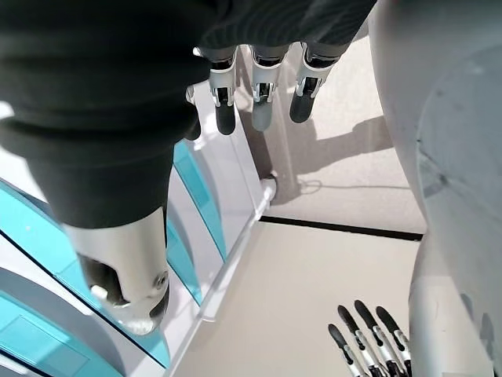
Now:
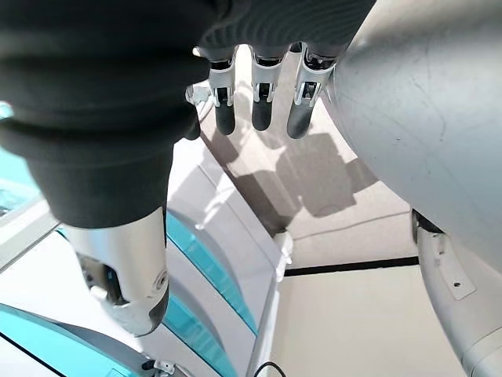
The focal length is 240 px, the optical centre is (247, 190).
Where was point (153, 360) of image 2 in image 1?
hidden
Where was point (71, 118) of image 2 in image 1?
on the gripper
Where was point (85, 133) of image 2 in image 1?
on the gripper
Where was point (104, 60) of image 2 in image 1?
on the gripper
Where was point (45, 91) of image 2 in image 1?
on the gripper
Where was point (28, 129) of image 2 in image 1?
on the gripper
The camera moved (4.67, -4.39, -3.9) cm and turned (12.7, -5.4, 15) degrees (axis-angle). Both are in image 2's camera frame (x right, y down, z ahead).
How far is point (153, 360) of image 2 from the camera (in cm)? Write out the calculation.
Same point in image 1: hidden, so can't triangulate
Estimated depth ≈ 41.5 cm
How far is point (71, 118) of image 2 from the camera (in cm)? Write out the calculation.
Same point in image 1: it moves with the camera, so can't triangulate
Estimated depth ≈ 5.0 cm
